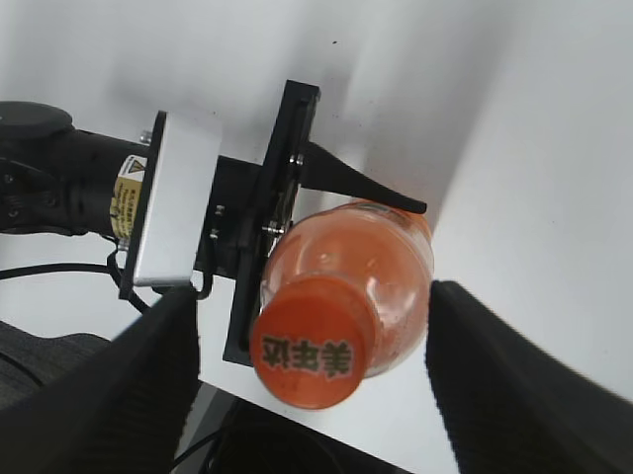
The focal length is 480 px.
From the gripper's fingertips, what is the position of the bottle, in meters? Axes: x right, y up, z backward.
=> (0.008, 0.009, -0.005)
State the position of the label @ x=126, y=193 relative to the fingertips of the gripper as x, y, z values in meters, with the camera axes being x right, y up, z backward.
=> (-0.097, 0.039, -0.129)
